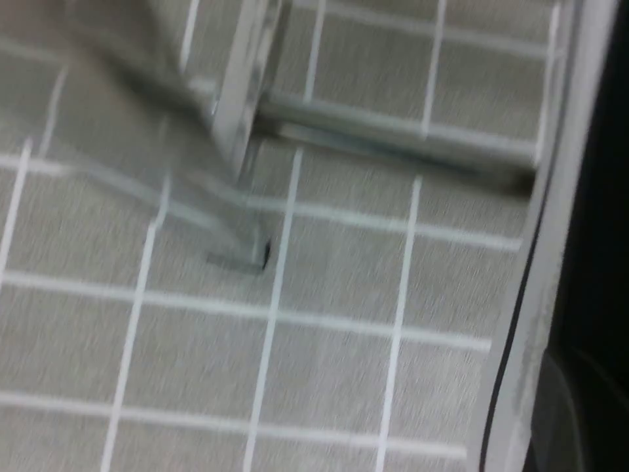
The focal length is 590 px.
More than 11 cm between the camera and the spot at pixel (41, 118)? Yes
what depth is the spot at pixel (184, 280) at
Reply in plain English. From the viewpoint of this photo, the spot at pixel (184, 280) is 22.3 cm away.
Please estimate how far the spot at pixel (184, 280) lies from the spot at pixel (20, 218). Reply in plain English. Straight-line distance, the spot at pixel (184, 280) to the spot at pixel (20, 218): 6.2 cm.
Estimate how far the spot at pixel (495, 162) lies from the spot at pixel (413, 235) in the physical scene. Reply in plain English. The spot at pixel (495, 162) lies at a distance from the spot at pixel (413, 235) of about 4.7 cm.
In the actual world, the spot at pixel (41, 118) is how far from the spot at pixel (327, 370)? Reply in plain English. Measured in 3D, the distance from the spot at pixel (41, 118) to the spot at pixel (327, 370) is 14.1 cm.
